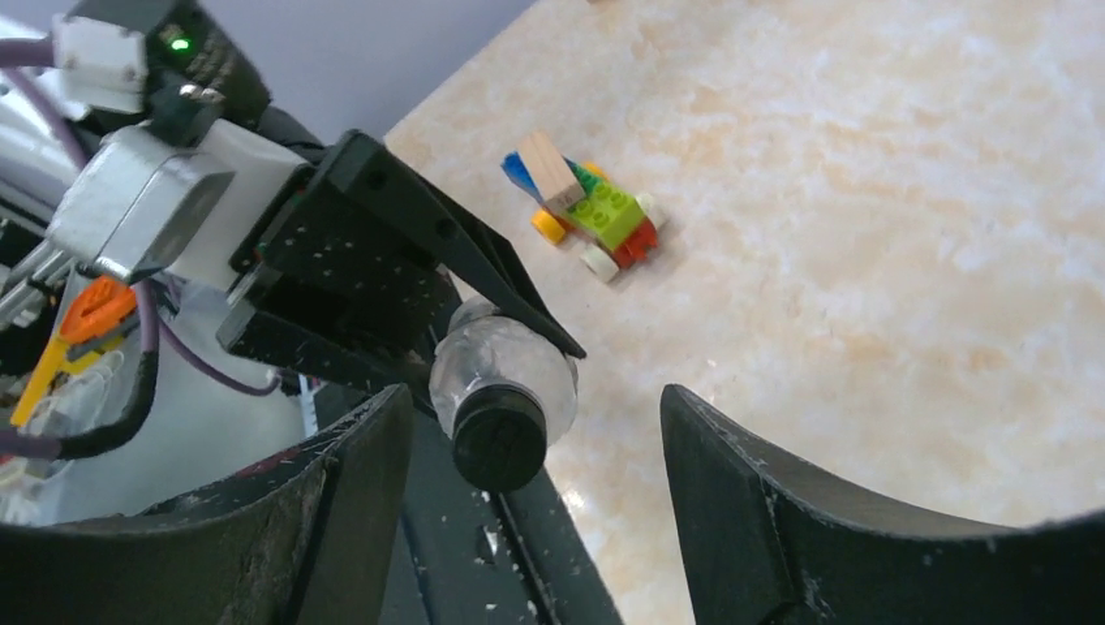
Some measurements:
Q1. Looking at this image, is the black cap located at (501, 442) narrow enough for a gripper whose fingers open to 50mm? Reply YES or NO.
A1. YES

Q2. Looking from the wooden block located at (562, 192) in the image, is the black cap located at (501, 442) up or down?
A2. down

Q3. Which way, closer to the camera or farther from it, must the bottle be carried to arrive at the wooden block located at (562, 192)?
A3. farther

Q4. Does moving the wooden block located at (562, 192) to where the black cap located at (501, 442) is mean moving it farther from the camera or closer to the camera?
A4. closer

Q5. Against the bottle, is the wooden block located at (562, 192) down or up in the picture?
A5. up

